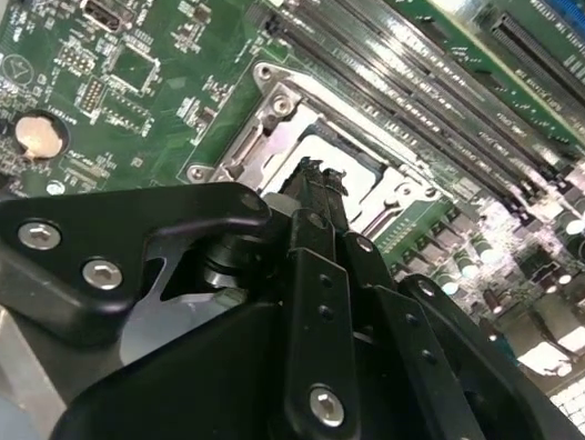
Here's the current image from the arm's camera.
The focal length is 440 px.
For point (39, 53) and point (472, 331), which is farther from the camera? Use a full sentence.
Between point (39, 53) and point (472, 331), the object deeper in the scene is point (39, 53).
What's the depth of point (236, 52) in this frame? Use a full sentence.
In camera coordinates, point (236, 52) has a depth of 17.5 cm.
From where the camera sits, does point (114, 176) lie nearer than point (66, 290)? Answer yes or no.
No.
Report the depth value at point (201, 157). Use a full sentence.
Point (201, 157) appears at a camera distance of 19.9 cm.
